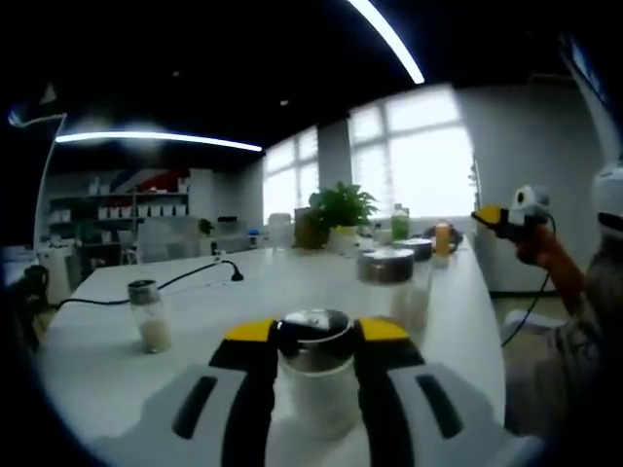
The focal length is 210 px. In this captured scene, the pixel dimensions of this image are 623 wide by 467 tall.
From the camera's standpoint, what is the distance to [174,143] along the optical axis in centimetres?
354.0

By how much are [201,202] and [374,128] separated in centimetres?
433.5

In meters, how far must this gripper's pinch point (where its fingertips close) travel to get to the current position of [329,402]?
0.097

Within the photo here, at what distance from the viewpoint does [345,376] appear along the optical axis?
0.162 meters

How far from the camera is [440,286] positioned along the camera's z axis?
0.384 m

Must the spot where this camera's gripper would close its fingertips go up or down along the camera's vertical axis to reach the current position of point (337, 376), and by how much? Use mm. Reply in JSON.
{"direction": "down", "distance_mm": 95}

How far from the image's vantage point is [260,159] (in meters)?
4.642

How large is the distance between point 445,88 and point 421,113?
0.561 m

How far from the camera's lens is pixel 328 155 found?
10.506 feet

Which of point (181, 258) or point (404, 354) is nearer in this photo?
point (404, 354)

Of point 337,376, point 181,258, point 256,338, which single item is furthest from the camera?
point 181,258

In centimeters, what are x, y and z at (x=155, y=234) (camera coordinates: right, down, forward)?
(-115.0, 3.2, 110.9)

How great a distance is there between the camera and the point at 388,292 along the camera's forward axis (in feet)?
0.520

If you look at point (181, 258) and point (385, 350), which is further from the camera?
point (181, 258)

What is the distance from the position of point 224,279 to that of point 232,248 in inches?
73.41

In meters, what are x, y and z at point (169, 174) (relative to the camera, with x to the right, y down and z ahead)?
(-3.681, -1.398, 3.971)

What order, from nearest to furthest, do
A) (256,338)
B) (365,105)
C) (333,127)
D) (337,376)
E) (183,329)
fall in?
1. (256,338)
2. (337,376)
3. (183,329)
4. (365,105)
5. (333,127)

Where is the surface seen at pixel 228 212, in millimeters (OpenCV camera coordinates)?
(-2395, -484, 5121)

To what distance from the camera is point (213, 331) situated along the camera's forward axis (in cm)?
24.7

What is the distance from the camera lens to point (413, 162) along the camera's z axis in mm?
2264

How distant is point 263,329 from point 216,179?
577.7 centimetres

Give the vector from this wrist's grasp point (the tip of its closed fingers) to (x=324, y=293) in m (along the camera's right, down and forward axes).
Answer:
(0.020, 0.085, 0.300)

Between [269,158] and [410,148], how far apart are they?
317.1 centimetres

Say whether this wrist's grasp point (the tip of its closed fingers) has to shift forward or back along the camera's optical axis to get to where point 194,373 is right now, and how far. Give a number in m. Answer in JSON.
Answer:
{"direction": "back", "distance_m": 0.075}

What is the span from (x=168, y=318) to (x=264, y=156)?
479.6 centimetres

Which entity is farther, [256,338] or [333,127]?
[333,127]

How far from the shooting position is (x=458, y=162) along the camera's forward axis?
1855 mm
